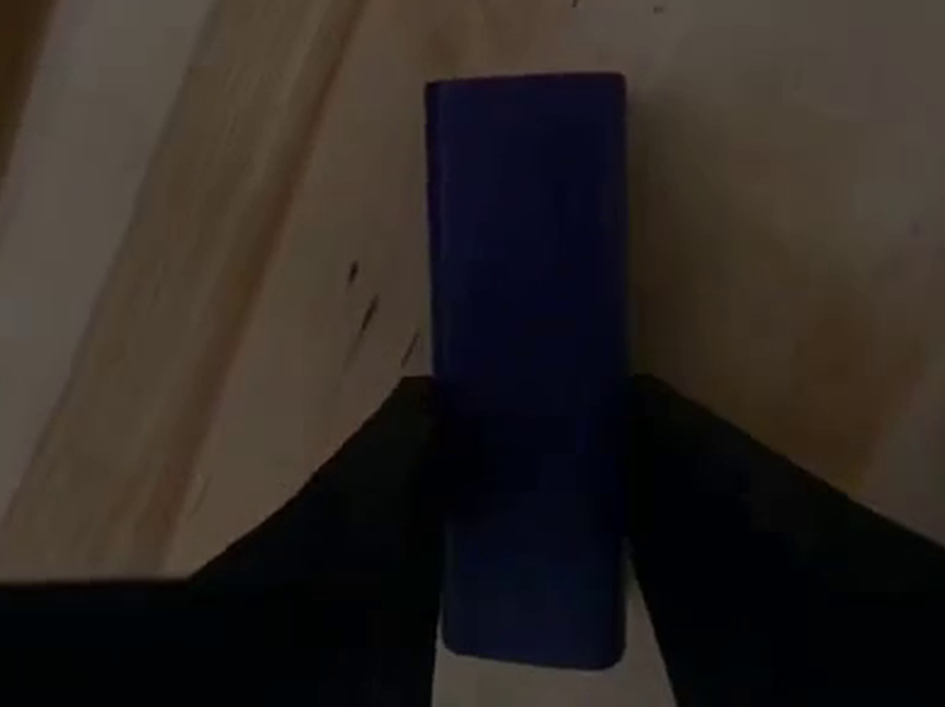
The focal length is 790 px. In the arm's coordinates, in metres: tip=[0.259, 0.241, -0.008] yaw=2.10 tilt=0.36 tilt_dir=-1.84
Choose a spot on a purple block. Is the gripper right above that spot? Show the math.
Purple block: pixel (525, 321)
Spot straight below the gripper: (537, 414)
Gap right in the picture: about 0.002 m
Gap up in the picture: about 0.016 m
Picture right, in the arm's axes = (cos(yaw), sin(yaw)) = (cos(2.10), sin(2.10)) = (-0.505, 0.863)
Picture up, in the arm's axes = (-sin(yaw), cos(yaw)) = (-0.863, -0.505)
Move = gap right * picture right + gap up * picture up = 0.002 * (-0.505, 0.863) + 0.016 * (-0.863, -0.505) = (-0.015, -0.006) m
Goal = tip + move = (0.259, 0.241) + (-0.015, -0.006) = (0.244, 0.235) m
Distance to move = sqrt((-0.015)^2 + (-0.006)^2) = 0.016 m
Lined up (within 0.02 m)? 0.016 < 0.02, so yes
